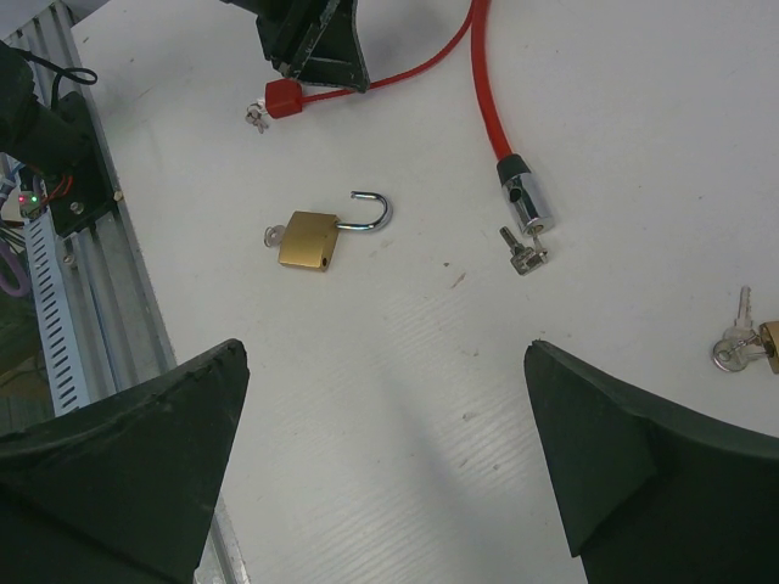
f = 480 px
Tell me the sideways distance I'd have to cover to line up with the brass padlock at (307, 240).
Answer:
left: 7 cm
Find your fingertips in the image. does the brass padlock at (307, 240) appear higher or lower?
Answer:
higher
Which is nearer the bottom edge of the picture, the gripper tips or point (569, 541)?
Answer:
point (569, 541)
